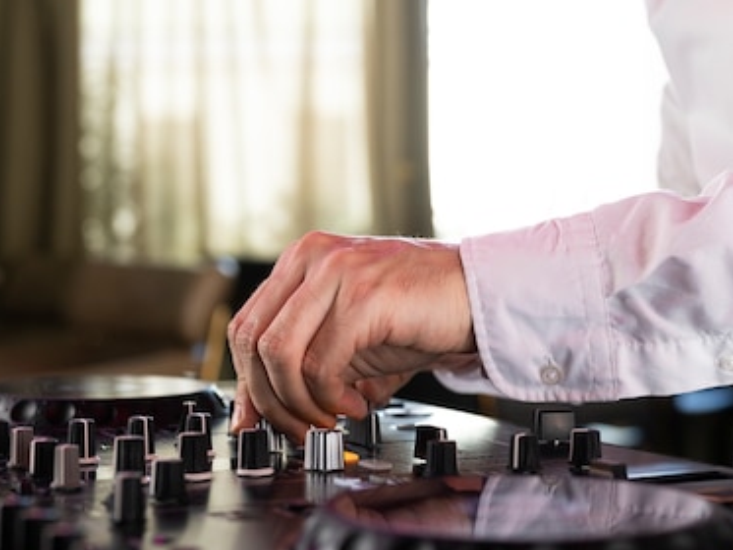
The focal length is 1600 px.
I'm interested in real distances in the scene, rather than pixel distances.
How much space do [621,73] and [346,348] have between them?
3496 mm

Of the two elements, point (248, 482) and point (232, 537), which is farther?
point (248, 482)

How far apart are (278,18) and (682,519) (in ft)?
14.7

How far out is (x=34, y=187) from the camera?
5.16m

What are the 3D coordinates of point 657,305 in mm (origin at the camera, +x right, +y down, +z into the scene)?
(154, 16, 850)

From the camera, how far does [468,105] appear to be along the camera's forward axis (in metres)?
4.59

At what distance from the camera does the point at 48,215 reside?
5.16 meters

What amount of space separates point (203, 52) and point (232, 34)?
0.11 m

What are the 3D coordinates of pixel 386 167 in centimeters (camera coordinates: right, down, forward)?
(6, -33, 488)

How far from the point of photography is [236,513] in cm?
68

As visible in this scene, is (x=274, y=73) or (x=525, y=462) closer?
(x=525, y=462)

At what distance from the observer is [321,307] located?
83 cm

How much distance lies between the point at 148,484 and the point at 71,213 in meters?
4.43

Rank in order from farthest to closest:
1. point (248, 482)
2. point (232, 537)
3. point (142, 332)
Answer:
point (142, 332) > point (248, 482) > point (232, 537)

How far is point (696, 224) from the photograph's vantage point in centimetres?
84

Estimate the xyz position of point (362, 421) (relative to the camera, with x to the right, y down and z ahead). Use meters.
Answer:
(0.00, 0.08, 0.90)

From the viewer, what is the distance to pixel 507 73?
4.37m

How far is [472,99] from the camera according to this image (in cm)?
457

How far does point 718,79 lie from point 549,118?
3.13 metres

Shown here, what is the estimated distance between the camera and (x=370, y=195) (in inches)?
194

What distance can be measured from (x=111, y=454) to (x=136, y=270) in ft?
11.1

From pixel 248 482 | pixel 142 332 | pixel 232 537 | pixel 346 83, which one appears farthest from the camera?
pixel 346 83

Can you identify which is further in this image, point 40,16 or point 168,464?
point 40,16
